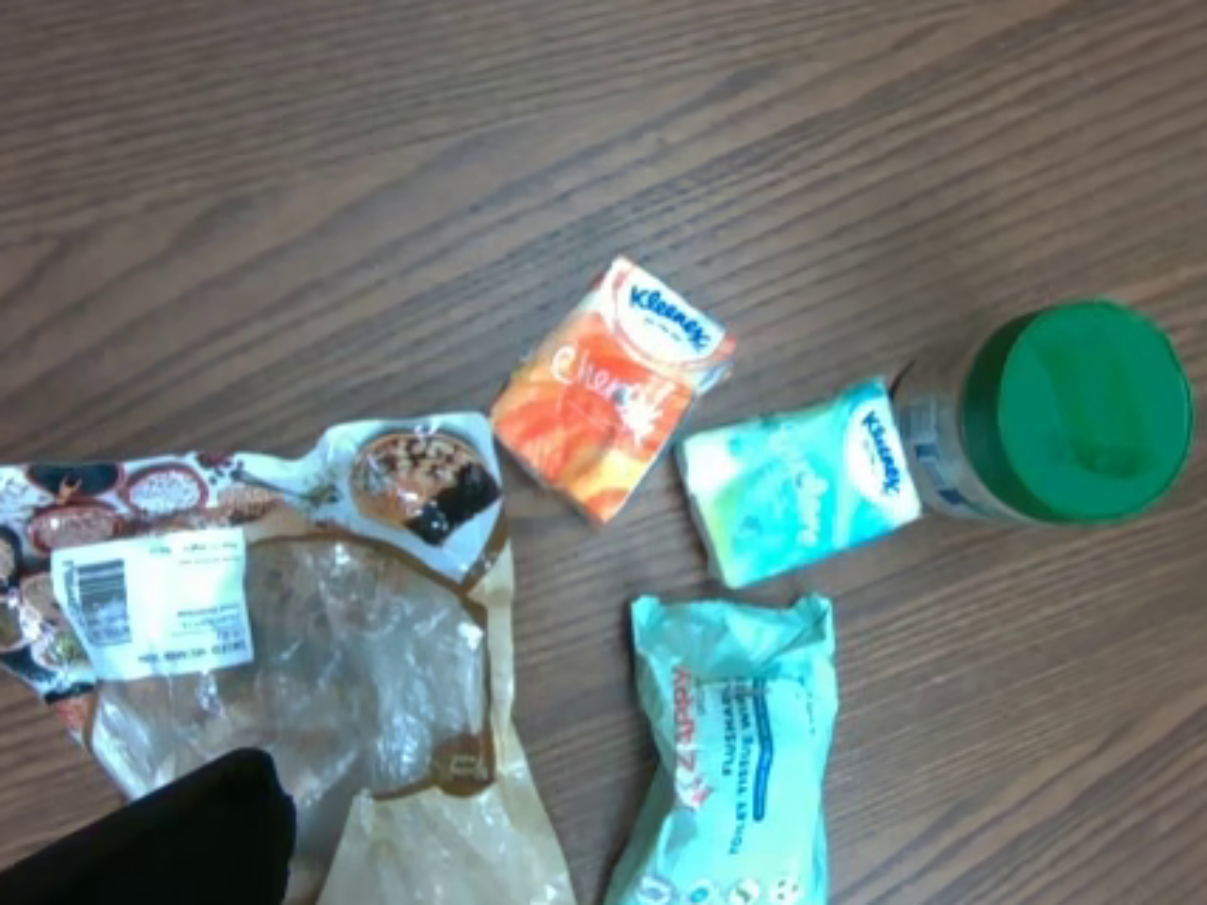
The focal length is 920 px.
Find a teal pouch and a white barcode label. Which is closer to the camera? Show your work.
Teal pouch: at (796, 477), depth ≈ 30.1 cm
White barcode label: at (150, 593), depth ≈ 25.3 cm
Compare the depths: 25.3 < 30.1
Closer to the camera: white barcode label
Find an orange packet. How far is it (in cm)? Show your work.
Pixel: (602, 393)
Opposite edges: (538, 479), (677, 298)
Span in the image = √((677 − 538)² + (479 − 298)²) = 228 px
Actual span ≈ 7.2 cm
Distance from the camera = focal length × actual span ÷ span in the image = 920 × 7.2 ÷ 228 = 29.1 cm
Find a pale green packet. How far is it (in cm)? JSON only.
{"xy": [720, 878], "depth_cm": 29.7}
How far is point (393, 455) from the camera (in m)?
0.284
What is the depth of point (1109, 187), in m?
0.365
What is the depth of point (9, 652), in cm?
25.1
